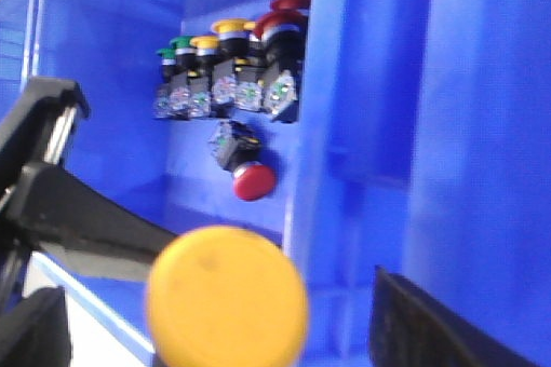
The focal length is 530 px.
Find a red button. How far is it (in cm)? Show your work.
Pixel: (256, 181)
Edge pixels: (239, 196), (271, 169)
Size in the image = √((271 − 239)² + (196 − 169)²) = 42 px
Actual size ≈ 3.6 cm
Distance = focal length × actual size ÷ size in the image = 530 × 3.6 ÷ 42 = 45.4 cm
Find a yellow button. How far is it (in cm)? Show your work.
Pixel: (227, 300)
Edge pixels: (147, 311), (307, 311)
Size in the image = 307 − 147 = 160 px
Actual size ≈ 3.6 cm
Distance = focal length × actual size ÷ size in the image = 530 × 3.6 ÷ 160 = 11.9 cm
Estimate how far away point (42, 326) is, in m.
0.100
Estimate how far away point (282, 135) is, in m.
0.451
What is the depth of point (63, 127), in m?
0.189
